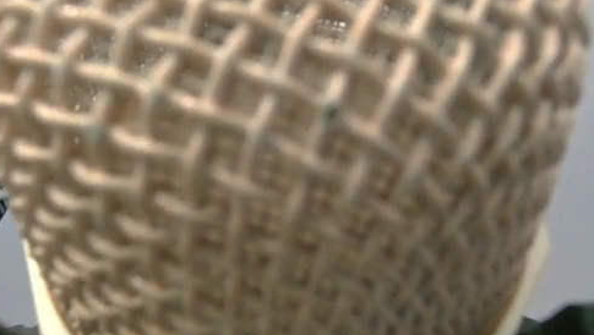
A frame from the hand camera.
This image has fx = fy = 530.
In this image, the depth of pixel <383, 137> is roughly 5.0 cm.
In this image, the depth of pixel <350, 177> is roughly 5.0 cm.
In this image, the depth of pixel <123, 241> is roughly 5.4 cm.
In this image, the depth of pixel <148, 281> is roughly 5.6 cm.
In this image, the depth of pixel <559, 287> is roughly 61.2 cm.
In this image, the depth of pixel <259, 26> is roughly 5.0 cm.
